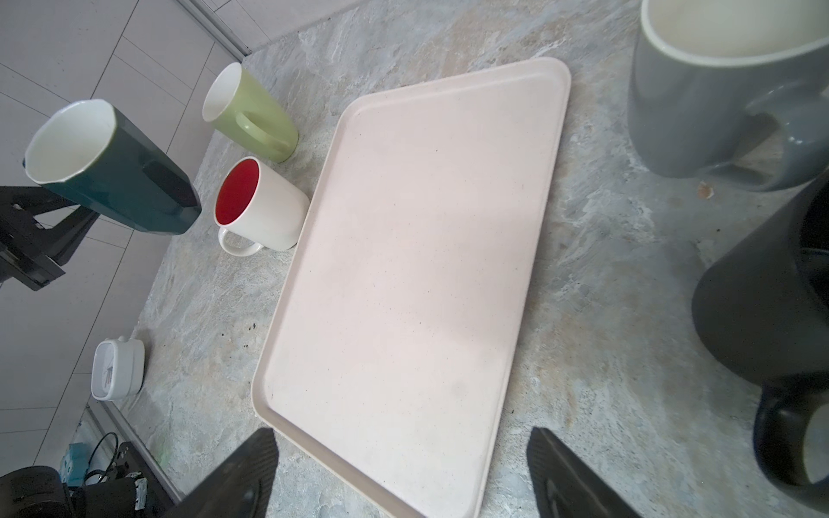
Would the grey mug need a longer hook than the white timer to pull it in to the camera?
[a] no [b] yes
[a] no
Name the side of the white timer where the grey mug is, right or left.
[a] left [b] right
[b] right
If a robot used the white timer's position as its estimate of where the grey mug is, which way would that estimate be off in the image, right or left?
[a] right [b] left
[b] left
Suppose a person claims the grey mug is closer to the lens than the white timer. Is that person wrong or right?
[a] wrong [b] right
[b] right
